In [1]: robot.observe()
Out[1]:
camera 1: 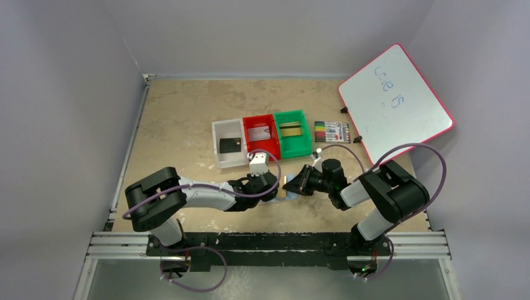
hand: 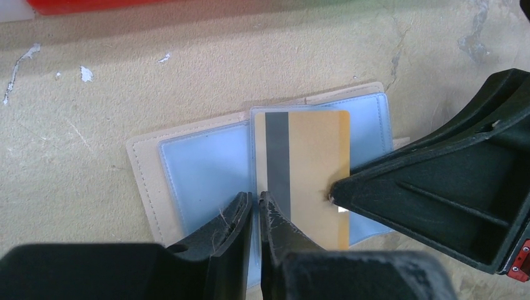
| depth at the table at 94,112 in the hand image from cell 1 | 12.8 cm |
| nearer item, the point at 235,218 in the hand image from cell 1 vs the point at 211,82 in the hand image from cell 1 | the point at 235,218 in the hand image from cell 1 |
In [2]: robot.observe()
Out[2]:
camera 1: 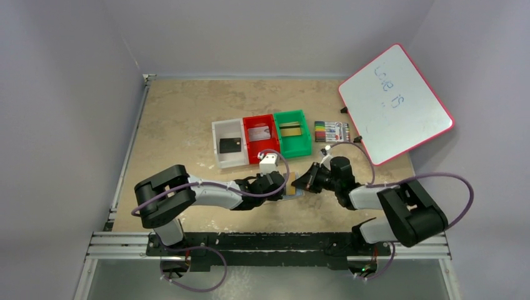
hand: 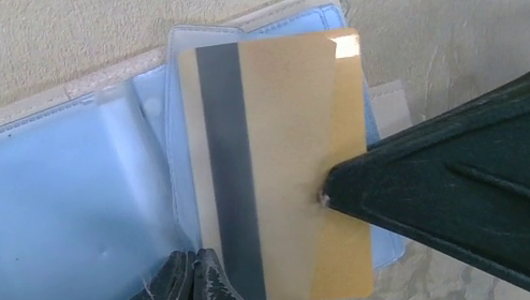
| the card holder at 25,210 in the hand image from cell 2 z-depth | 12.4 cm |
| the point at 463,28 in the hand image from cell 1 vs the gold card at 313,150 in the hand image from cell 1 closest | the gold card at 313,150 in the hand image from cell 1 |
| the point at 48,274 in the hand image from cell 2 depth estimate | 12.8 cm |
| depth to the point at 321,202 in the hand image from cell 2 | 14.4 cm |
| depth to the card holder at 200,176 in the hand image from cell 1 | 14.5 cm |
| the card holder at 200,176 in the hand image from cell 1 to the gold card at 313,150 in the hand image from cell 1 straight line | 6.4 cm |
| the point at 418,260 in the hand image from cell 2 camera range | 19.9 cm |
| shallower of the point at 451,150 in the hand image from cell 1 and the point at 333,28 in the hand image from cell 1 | the point at 451,150 in the hand image from cell 1 |
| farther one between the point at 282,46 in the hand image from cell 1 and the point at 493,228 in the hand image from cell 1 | the point at 282,46 in the hand image from cell 1 |
